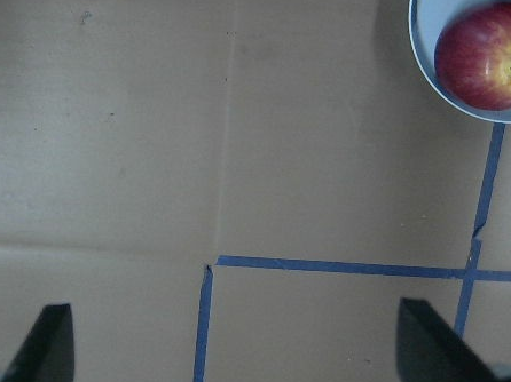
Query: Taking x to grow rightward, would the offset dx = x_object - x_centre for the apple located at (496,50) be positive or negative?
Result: positive
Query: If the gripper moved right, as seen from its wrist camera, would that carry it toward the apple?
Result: yes
